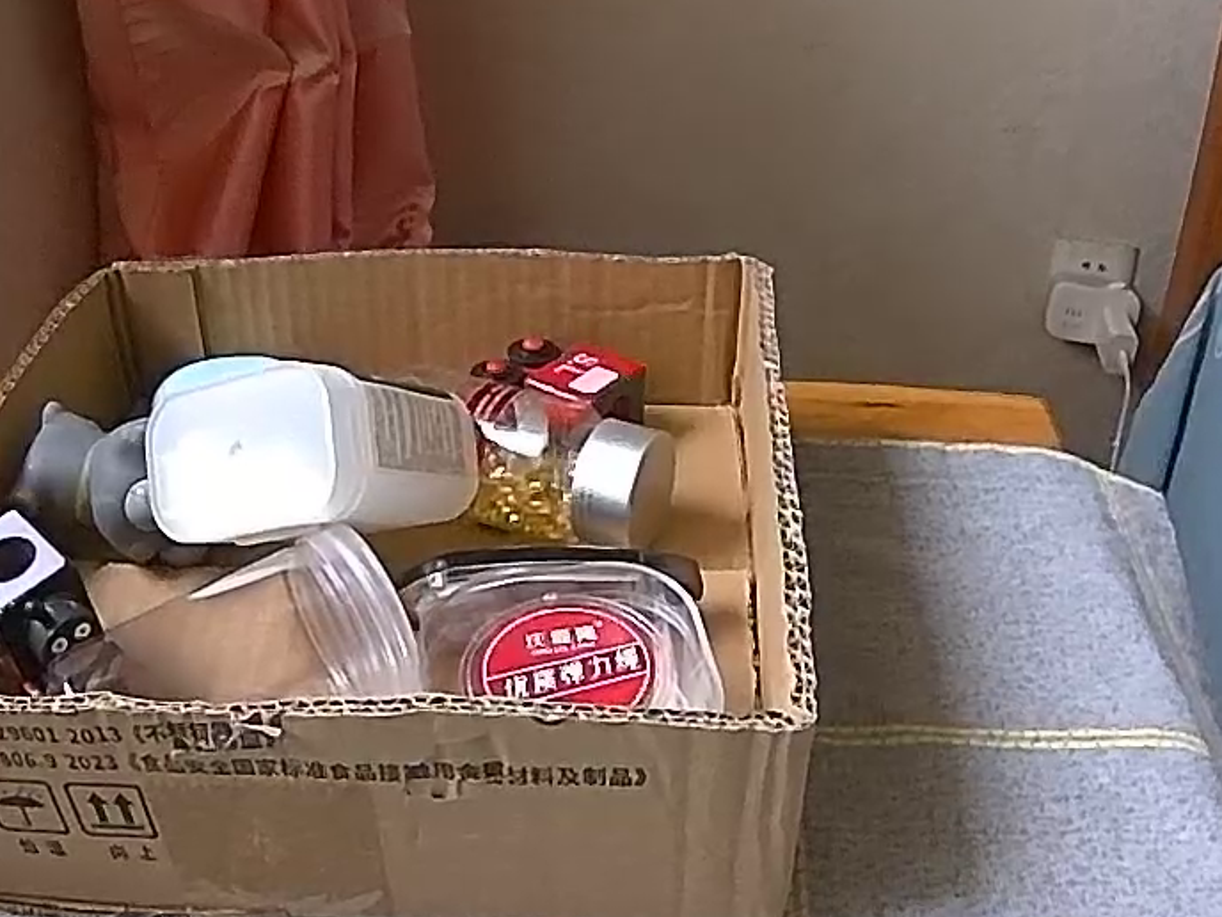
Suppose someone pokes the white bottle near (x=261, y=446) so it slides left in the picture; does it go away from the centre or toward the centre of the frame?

Away from the centre

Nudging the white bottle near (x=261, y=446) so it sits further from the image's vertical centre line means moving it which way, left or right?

Left

